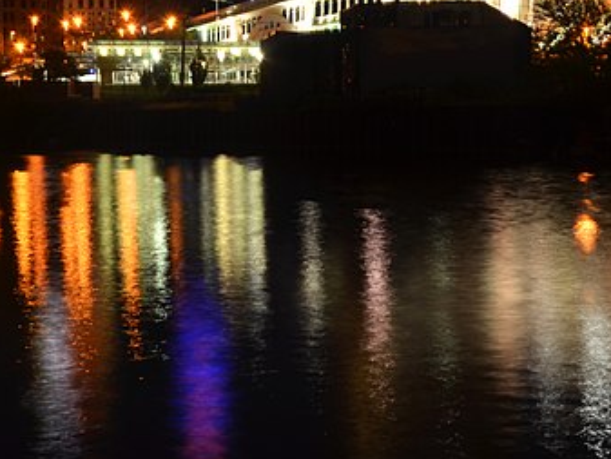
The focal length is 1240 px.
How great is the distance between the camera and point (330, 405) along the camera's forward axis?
16260 mm

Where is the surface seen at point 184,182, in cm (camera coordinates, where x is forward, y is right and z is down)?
(5698, -555, -217)

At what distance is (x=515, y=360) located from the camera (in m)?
18.8

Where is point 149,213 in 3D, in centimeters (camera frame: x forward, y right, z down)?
(4235, -528, -56)

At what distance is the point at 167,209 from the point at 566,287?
68.4 feet

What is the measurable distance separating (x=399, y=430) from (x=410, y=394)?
1737mm

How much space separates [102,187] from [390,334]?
3485 centimetres

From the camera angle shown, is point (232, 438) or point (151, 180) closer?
point (232, 438)

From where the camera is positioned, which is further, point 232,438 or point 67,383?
point 67,383

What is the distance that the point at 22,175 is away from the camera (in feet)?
205

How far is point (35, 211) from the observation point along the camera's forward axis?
4321 centimetres

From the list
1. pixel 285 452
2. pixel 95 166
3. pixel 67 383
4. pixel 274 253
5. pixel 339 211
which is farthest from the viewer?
pixel 95 166

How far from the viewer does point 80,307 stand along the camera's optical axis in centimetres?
2379

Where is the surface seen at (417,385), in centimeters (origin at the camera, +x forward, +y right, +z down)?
(1717, 155, 214)

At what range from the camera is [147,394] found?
17.0 metres

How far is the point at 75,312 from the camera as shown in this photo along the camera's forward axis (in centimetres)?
2322

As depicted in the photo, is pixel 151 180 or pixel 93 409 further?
pixel 151 180

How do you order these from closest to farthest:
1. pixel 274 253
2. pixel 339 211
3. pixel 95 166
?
pixel 274 253
pixel 339 211
pixel 95 166

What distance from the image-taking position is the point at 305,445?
569 inches

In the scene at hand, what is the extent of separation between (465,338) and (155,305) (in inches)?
259

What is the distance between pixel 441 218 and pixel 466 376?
21.7 meters

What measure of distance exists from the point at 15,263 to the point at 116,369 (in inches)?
483

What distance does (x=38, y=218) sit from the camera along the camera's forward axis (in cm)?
4073
